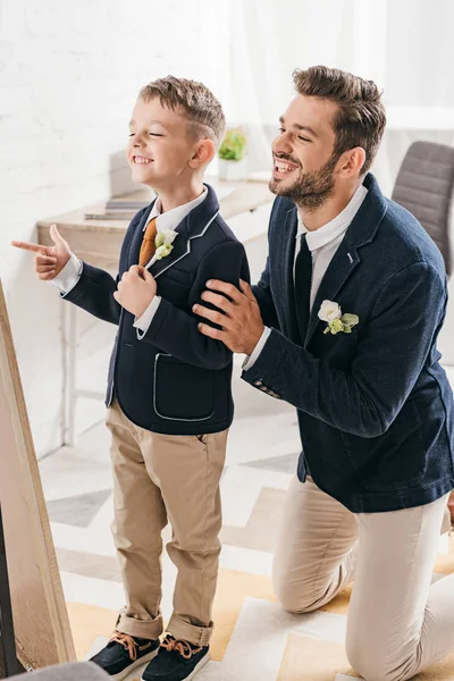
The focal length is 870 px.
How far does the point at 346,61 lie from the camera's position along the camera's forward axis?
3746mm

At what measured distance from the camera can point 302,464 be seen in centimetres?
191

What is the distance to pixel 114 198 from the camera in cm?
308

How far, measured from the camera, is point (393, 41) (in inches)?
145

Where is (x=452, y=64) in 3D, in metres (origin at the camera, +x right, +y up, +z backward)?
(0.94, 1.15, -3.63)

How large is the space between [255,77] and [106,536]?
7.65ft

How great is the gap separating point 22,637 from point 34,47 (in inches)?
66.9

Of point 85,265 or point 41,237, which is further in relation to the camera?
point 41,237

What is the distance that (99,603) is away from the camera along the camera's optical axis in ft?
6.77

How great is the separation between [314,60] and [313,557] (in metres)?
2.53

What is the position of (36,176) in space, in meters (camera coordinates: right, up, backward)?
(-0.57, 0.49, -2.62)

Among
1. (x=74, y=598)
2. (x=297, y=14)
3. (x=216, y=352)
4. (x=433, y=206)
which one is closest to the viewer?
(x=216, y=352)

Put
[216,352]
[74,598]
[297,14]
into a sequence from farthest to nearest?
1. [297,14]
2. [74,598]
3. [216,352]

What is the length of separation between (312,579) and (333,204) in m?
0.85

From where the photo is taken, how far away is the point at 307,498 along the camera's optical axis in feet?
6.35

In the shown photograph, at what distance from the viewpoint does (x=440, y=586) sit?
6.29 ft

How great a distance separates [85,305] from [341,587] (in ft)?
2.97

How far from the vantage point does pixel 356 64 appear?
3721 millimetres

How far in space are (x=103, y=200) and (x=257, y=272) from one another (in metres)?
1.31

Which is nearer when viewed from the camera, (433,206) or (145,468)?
(145,468)

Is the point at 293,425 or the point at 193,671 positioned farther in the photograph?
the point at 293,425

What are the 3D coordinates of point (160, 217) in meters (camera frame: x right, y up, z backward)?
(-0.12, 0.23, -1.64)

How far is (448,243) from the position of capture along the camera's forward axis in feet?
10.2
